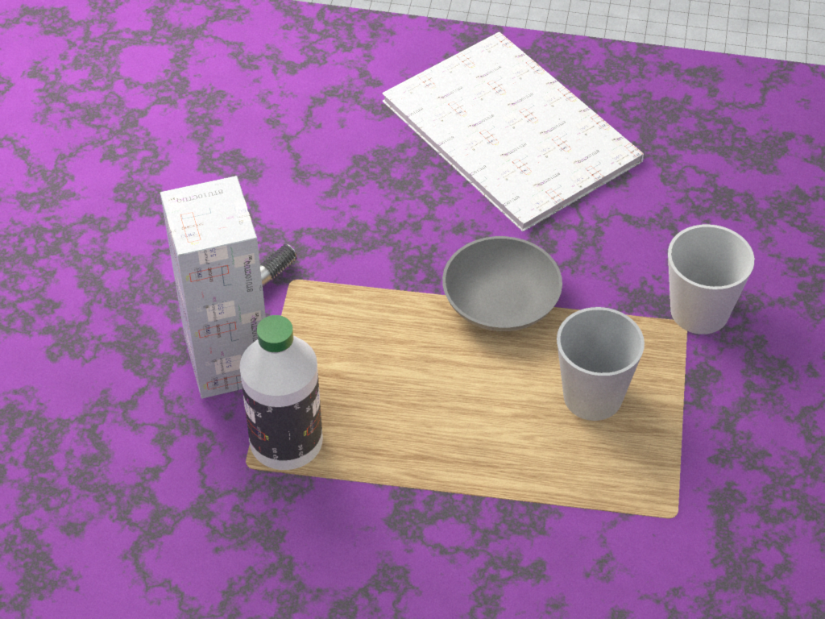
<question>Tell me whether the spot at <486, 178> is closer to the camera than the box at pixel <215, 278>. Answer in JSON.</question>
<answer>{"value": false}</answer>
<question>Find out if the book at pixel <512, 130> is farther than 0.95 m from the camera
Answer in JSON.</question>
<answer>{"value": true}</answer>
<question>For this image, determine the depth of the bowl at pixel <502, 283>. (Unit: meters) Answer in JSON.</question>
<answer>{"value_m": 1.65}</answer>
